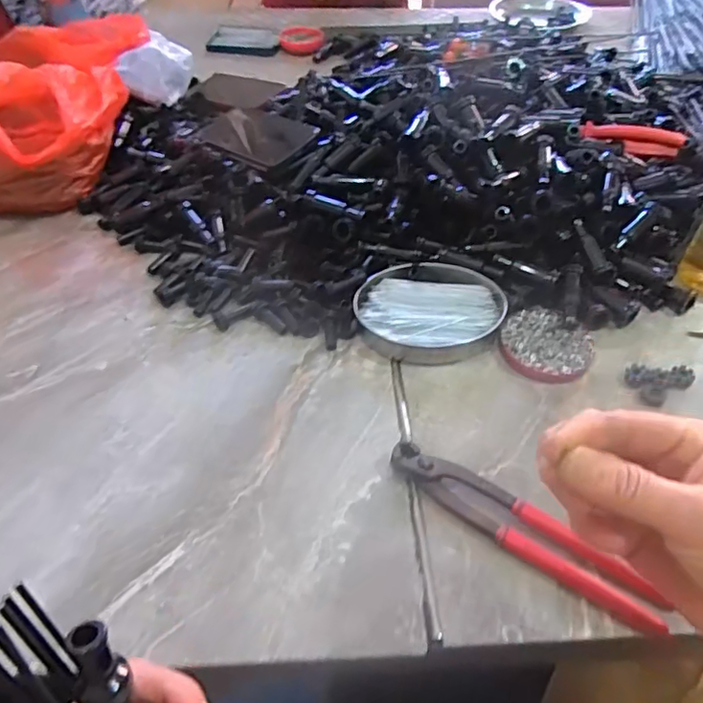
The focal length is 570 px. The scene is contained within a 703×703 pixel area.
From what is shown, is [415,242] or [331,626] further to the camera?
[415,242]

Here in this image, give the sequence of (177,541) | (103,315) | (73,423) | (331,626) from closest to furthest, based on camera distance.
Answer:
1. (331,626)
2. (177,541)
3. (73,423)
4. (103,315)

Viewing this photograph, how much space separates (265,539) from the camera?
15.44 inches

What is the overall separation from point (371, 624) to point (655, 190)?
0.525 m

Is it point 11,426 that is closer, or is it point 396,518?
point 396,518

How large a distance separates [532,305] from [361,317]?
0.166 m

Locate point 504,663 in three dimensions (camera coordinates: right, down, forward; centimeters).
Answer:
(24.6, 50.2, 92.1)

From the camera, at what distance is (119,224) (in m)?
0.610

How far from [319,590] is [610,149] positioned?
52.1cm

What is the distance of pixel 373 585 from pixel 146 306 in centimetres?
33.6

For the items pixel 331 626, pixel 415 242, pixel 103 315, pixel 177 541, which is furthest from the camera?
pixel 415 242

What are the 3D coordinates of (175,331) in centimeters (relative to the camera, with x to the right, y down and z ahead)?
(-16.3, -1.8, 53.1)

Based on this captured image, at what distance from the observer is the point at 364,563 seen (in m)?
0.383

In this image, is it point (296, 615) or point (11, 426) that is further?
point (11, 426)

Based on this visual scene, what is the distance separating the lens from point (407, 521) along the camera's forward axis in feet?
1.319

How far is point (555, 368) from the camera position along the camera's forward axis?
1.626 ft

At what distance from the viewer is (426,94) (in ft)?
2.133

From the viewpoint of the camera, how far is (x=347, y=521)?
1.321ft

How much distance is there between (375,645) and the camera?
349mm

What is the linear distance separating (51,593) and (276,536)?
14.4 cm

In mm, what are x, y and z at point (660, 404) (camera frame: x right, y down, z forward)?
(255, 44, 471)

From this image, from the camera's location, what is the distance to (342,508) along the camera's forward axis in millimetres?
410

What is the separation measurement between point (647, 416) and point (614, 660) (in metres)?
0.379
